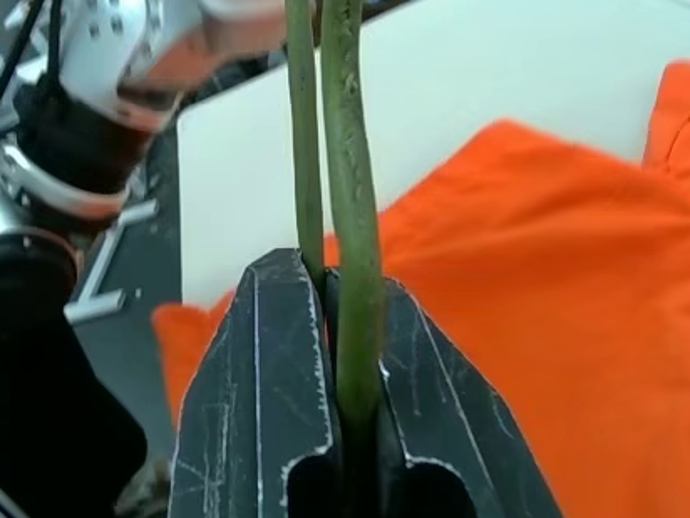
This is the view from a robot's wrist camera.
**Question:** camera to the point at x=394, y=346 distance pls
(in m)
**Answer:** About 0.07 m from the camera.

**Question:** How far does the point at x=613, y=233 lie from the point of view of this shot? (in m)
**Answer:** Close to 0.32 m.

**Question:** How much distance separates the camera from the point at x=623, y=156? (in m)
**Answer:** Depth: 0.38 m.

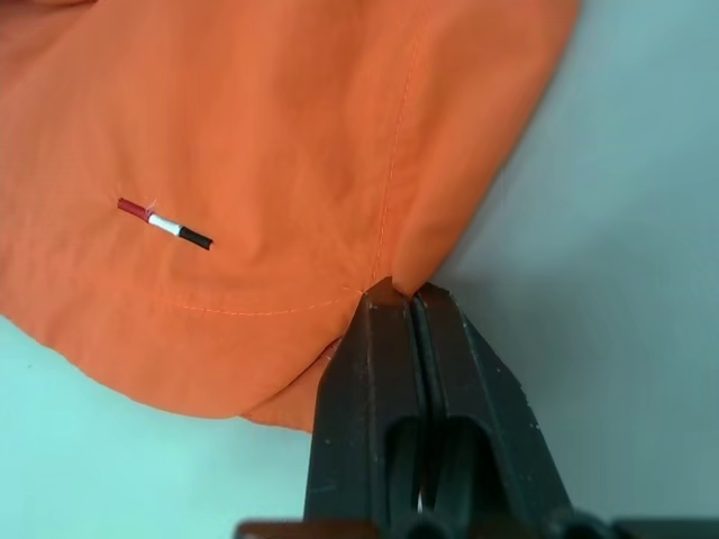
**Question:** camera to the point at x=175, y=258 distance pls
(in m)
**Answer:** About 0.12 m from the camera.

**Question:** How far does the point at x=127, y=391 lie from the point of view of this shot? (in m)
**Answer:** Close to 0.13 m.

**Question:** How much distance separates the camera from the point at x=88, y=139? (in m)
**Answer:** Depth: 0.13 m.

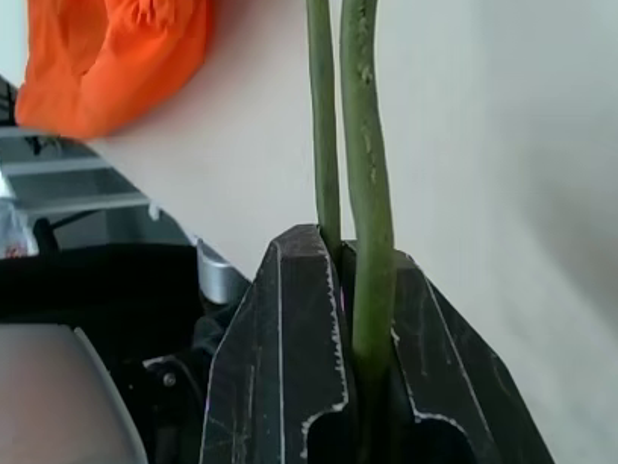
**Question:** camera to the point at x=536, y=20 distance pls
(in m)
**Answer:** About 0.11 m from the camera.

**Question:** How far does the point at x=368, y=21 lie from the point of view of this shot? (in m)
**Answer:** Close to 0.07 m.

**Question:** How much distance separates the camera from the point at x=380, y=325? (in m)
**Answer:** Depth: 0.07 m.

